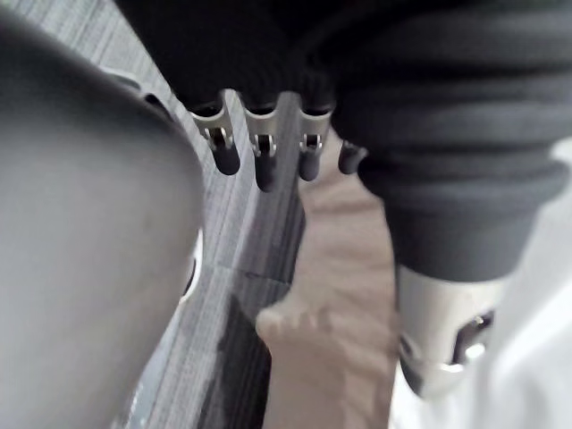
the point at <95, 204> z-depth	11 cm
the point at <185, 140> z-depth	17 cm
camera range to the point at <90, 172>	11 cm
real distance the point at <256, 130> to the point at <90, 172>	7 cm
the point at <190, 349> to the point at <288, 71> depth separation	50 cm
spatial distance the point at <20, 50> to the point at <288, 71>	12 cm
sensor-to-point at <256, 130> distance	14 cm
estimated depth of the point at <20, 50>	11 cm
